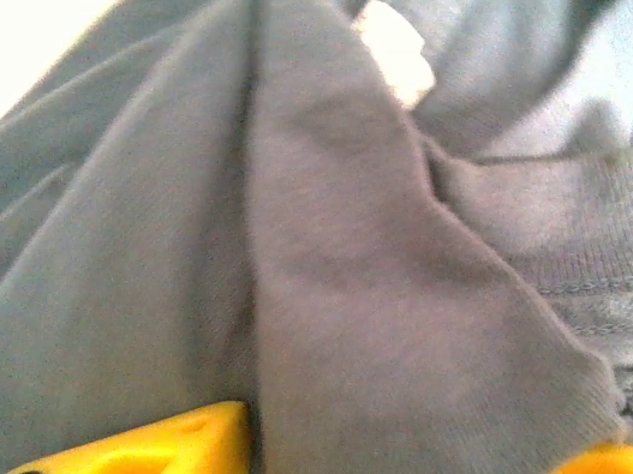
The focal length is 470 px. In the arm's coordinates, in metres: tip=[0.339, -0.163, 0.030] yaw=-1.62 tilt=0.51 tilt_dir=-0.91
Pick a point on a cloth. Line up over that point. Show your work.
Cloth: at (221, 216)
Going straight down, the gripper lands at: (363, 428)
Offset right in the picture ≈ -0.025 m
Offset up in the picture ≈ 0.042 m
Picture right, in the arm's axes = (cos(yaw), sin(yaw)) = (cos(-1.62), sin(-1.62)) = (-0.049, -0.999)
Picture up, in the arm's axes = (-sin(yaw), cos(yaw)) = (0.999, -0.049)
Move = offset right × picture right + offset up × picture up = -0.025 × (-0.049, -0.999) + 0.042 × (0.999, -0.049) = (0.043, 0.023) m
Target = tip + move = (0.339, -0.163) + (0.043, 0.023) = (0.382, -0.140) m
Distance to move = √(0.043² + 0.023²) = 0.049 m
Lined up before moving (within 0.02 m)? 0.049 ≥ 0.02, so no
